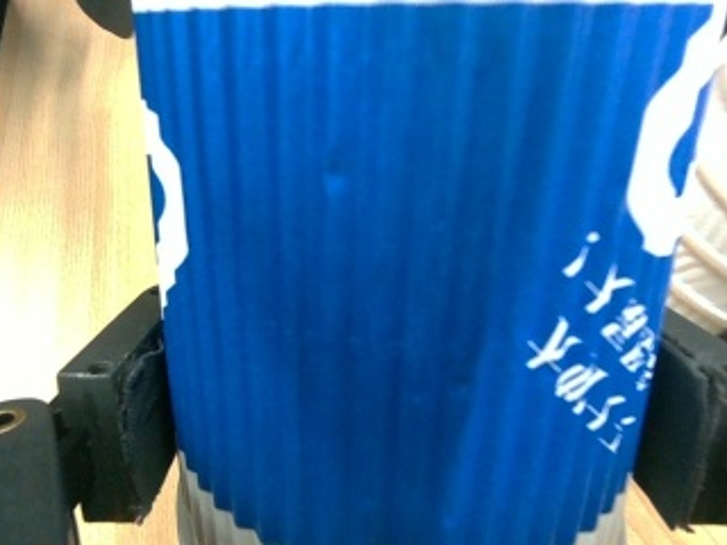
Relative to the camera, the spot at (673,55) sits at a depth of 0.044 m.
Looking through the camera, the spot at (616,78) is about 0.043 m away.
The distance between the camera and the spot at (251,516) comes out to 0.062 m.
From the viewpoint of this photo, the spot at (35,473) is 0.051 m away.
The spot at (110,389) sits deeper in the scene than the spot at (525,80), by 0.021 m.
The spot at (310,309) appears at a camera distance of 0.050 m.
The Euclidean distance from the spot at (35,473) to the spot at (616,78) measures 0.069 m.
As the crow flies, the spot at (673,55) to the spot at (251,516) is 0.068 m.
